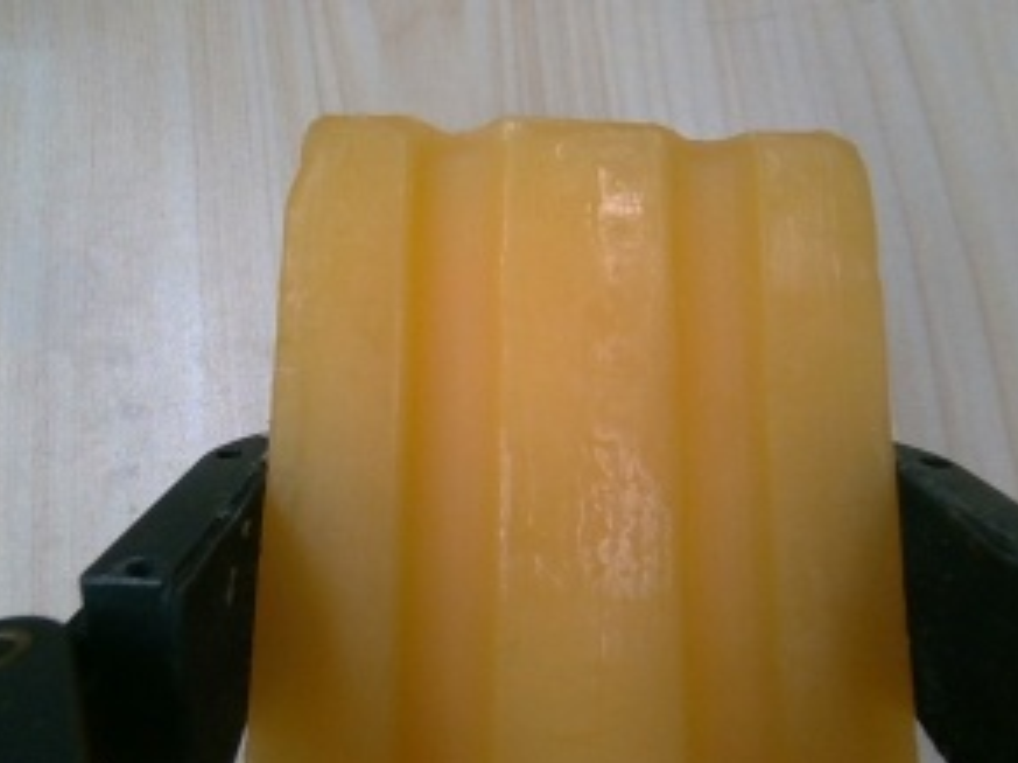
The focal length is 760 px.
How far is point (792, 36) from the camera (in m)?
0.195
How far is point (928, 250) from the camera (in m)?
0.185
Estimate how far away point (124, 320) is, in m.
0.181
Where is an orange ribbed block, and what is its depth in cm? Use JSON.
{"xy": [582, 610], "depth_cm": 7.5}
